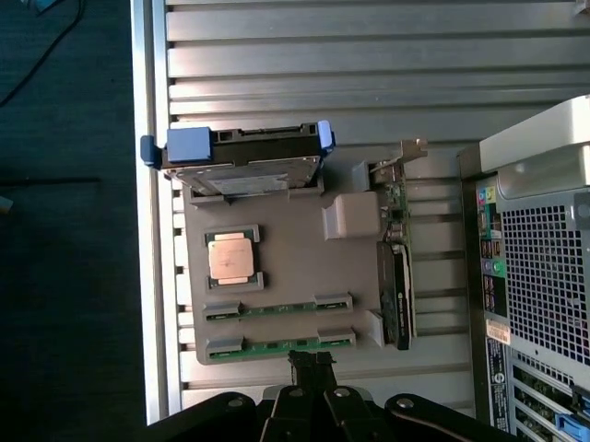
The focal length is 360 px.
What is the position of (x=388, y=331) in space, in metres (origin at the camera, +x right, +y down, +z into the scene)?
(0.086, 0.097, 0.330)

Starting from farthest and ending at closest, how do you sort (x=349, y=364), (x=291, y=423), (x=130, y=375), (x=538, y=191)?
(x=130, y=375)
(x=349, y=364)
(x=538, y=191)
(x=291, y=423)

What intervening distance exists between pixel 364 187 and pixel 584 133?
0.169 meters

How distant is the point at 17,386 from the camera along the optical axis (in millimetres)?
1203

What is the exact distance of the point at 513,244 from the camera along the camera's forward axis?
314 millimetres

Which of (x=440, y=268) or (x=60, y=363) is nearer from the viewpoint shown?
(x=440, y=268)

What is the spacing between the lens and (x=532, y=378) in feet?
1.069

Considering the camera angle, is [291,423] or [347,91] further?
[347,91]

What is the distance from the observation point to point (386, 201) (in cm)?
36.2

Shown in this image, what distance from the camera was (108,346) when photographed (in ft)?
3.965

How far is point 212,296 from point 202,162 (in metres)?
0.183

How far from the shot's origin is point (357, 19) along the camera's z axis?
0.396 m

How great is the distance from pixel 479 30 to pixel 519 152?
20.2 centimetres

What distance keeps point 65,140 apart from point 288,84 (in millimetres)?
1179

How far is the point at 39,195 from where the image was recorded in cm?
124.1

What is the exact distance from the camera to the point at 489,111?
0.394 metres

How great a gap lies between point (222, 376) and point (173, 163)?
246 mm

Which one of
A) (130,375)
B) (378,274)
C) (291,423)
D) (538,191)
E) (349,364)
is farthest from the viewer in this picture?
(130,375)

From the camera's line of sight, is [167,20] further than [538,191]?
Yes

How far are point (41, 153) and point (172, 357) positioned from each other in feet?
4.012

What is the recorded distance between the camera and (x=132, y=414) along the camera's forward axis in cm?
119.6

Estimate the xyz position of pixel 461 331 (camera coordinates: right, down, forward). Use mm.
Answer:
(178, 113, 384)

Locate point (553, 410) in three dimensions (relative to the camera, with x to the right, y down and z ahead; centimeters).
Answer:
(21.6, 15.4, 29.9)
